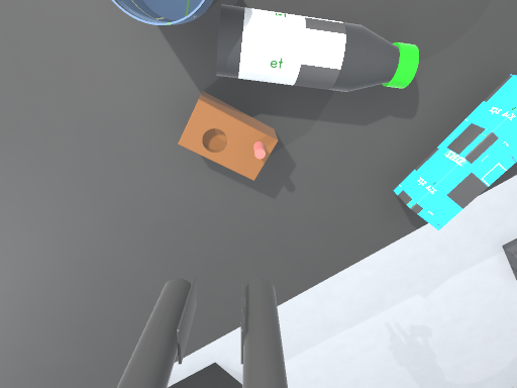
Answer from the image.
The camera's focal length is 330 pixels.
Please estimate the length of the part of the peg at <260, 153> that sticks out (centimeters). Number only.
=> 1.7
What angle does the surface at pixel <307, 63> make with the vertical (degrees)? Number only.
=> 77
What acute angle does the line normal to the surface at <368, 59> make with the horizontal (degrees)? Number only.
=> 71
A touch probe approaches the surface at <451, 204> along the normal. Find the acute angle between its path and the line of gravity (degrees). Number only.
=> 0
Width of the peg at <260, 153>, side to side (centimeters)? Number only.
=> 0.8
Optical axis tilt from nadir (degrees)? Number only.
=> 27
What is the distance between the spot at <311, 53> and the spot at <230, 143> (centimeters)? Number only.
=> 8.5
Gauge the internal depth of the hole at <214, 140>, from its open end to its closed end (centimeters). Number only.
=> 0.7
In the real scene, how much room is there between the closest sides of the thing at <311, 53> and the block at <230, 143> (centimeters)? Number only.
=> 1.9
